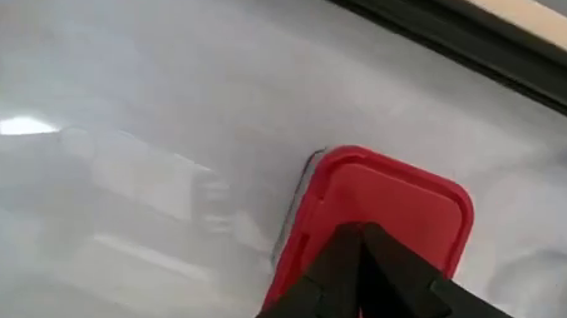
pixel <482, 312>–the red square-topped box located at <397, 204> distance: 56 millimeters
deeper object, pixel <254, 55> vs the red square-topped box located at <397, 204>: pixel <254, 55>
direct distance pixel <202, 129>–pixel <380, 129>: 81 millimeters
